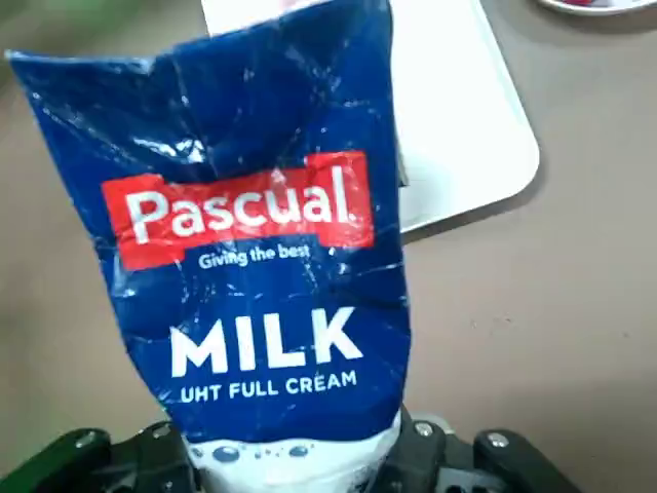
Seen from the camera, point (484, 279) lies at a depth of 0.339 m.
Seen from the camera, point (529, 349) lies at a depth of 0.324 m.
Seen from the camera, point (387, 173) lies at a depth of 0.074 m.
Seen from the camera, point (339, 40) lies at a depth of 0.068 m.
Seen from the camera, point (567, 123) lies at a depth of 0.322 m.
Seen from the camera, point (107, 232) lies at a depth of 0.078 m.
